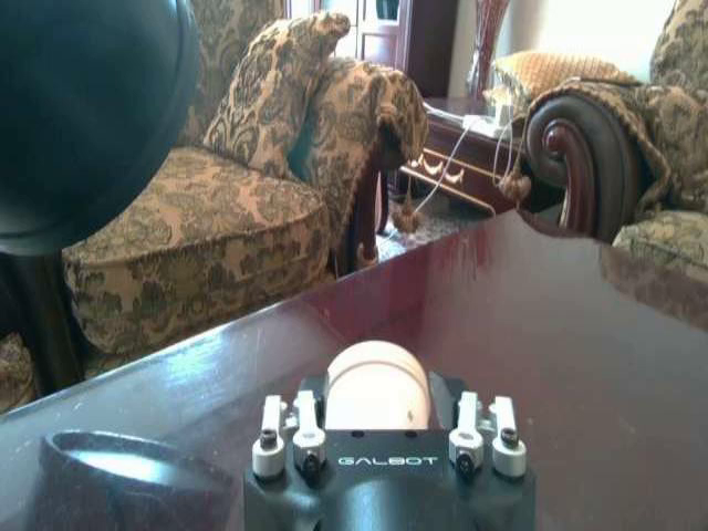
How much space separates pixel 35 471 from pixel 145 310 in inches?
18.30

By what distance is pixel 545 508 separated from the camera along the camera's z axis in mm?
248

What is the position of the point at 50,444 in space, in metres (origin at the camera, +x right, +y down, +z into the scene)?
(-0.228, 0.097, 0.263)

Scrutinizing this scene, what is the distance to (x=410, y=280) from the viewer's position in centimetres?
48.0

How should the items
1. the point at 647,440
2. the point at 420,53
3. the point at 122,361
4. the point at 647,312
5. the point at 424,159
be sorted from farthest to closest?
1. the point at 420,53
2. the point at 424,159
3. the point at 122,361
4. the point at 647,312
5. the point at 647,440

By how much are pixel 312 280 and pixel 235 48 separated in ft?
2.347

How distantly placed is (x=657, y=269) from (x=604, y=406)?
1.178 feet

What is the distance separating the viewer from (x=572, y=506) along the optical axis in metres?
0.252

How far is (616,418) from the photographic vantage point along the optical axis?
317 millimetres

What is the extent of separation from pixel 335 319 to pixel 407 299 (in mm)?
96

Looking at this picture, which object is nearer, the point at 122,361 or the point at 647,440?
the point at 647,440

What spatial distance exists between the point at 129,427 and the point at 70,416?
0.050m

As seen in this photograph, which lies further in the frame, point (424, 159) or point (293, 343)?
point (424, 159)

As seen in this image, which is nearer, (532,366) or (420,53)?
(532,366)

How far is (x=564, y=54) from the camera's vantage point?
1.491m

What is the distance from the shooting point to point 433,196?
1.585 meters

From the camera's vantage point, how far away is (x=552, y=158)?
106.2 centimetres

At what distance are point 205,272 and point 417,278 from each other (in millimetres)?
455

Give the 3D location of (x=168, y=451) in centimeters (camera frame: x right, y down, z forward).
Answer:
(-14.1, 10.1, 26.4)

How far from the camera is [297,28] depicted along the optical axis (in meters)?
0.998

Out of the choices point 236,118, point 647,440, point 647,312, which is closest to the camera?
point 647,440

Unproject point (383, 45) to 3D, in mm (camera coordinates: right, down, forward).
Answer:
(150, -1020, 2178)

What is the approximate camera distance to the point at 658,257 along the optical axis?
86.4 centimetres
